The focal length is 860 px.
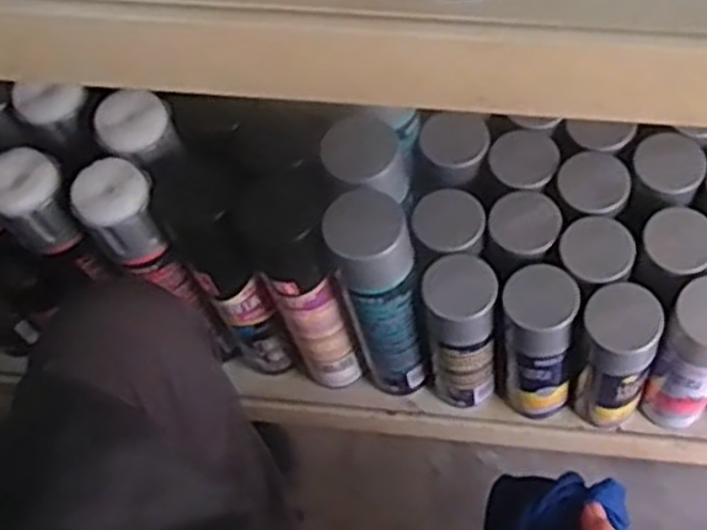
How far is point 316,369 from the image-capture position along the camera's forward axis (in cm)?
83.4

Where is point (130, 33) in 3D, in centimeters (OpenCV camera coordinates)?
(-10.3, -10.8, 43.0)

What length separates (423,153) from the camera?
2.543ft

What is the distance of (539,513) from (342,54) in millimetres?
284

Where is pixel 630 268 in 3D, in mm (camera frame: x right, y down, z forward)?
(226, 3, 677)

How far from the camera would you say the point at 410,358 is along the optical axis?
31.12 inches

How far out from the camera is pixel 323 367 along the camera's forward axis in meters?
0.822

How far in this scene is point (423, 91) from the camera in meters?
0.406

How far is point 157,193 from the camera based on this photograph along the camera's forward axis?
695mm

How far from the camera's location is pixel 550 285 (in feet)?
2.211

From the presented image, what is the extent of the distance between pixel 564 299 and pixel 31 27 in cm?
41.7

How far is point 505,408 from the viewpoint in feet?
2.716

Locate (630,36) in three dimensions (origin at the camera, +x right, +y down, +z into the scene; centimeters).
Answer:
(11.8, -9.7, 35.9)

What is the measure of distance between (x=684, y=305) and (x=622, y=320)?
0.054 metres

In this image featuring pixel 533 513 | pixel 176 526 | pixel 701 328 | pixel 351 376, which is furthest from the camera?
pixel 351 376

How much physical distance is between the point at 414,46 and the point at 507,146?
382 millimetres

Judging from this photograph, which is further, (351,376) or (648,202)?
(351,376)

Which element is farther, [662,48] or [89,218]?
[89,218]

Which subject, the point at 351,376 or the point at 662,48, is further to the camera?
the point at 351,376

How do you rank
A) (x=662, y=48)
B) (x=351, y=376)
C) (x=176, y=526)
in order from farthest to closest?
(x=351, y=376) > (x=176, y=526) > (x=662, y=48)

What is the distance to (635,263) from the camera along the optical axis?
684mm

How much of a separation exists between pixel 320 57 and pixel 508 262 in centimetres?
34.1

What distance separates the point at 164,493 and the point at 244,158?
25.9 cm
